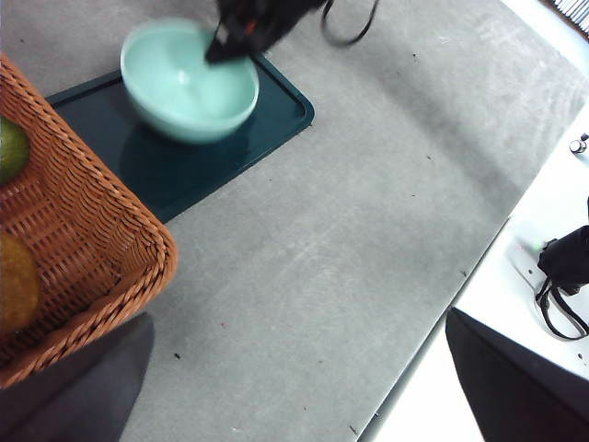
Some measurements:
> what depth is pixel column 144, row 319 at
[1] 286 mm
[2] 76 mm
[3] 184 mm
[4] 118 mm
4
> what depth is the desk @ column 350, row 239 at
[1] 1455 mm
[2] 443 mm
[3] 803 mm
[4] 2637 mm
2
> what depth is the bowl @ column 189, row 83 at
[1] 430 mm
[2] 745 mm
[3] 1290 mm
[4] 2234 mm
1
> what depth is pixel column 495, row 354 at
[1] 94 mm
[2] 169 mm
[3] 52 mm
1
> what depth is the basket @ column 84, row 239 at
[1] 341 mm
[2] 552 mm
1
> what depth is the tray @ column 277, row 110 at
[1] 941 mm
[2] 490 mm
2
